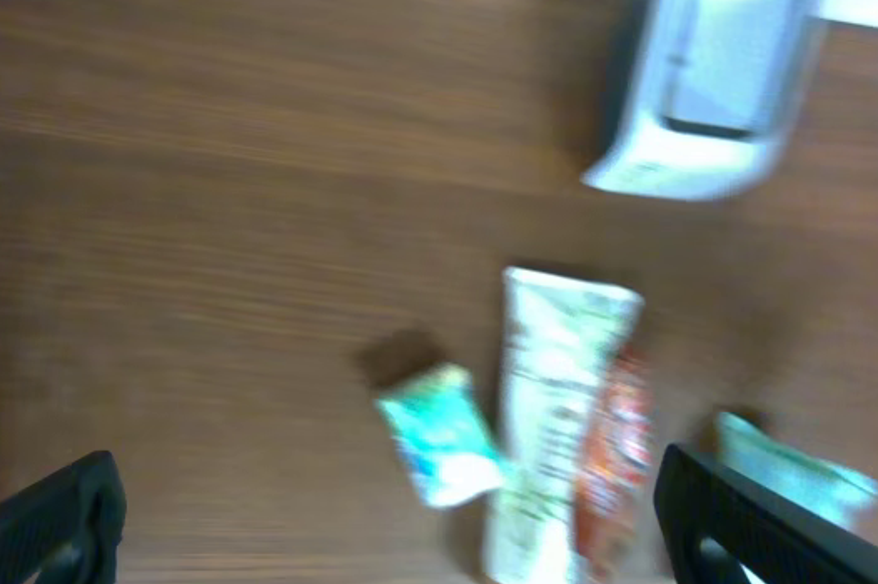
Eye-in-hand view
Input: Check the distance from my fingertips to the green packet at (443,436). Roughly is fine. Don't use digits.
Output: nine inches
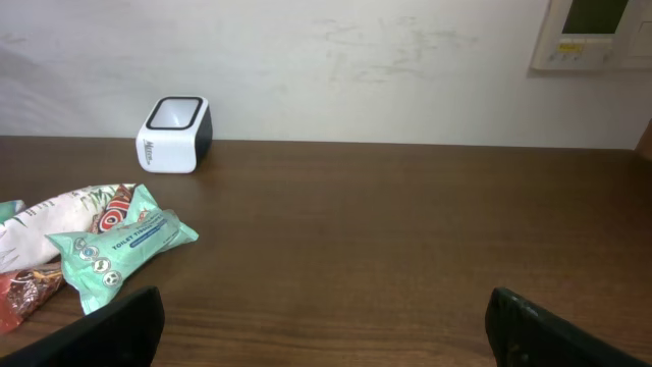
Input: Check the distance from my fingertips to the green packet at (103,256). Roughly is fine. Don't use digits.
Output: eleven inches
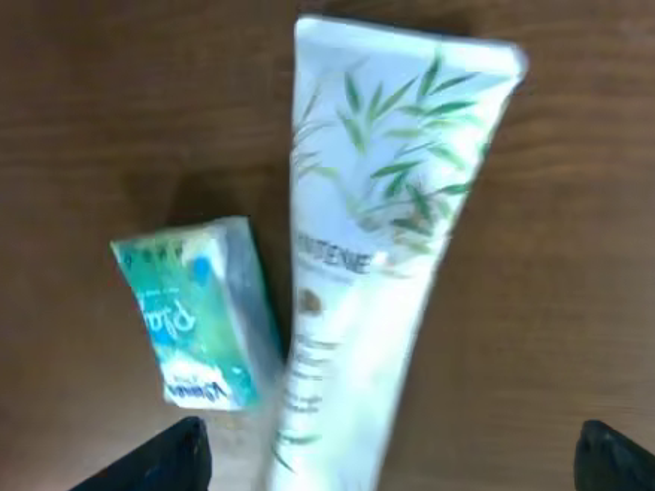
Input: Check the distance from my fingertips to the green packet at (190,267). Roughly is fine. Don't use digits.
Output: four inches
